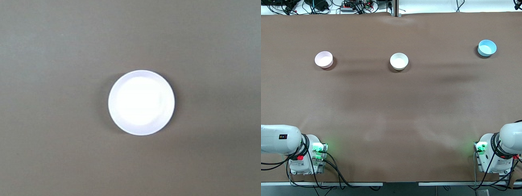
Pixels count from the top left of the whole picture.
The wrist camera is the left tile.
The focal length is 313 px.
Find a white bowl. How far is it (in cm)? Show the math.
Location: (142, 103)
Endpoints: (108, 103), (175, 103)
Apparent span = 175 − 108 = 67 px
Actual span ≈ 12.8 cm
Distance from the camera = focal length × actual span / apparent span = 313 × 12.8 / 67 = 59.8 cm
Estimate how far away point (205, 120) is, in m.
0.609
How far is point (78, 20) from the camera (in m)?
0.590
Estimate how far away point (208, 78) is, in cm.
59.8
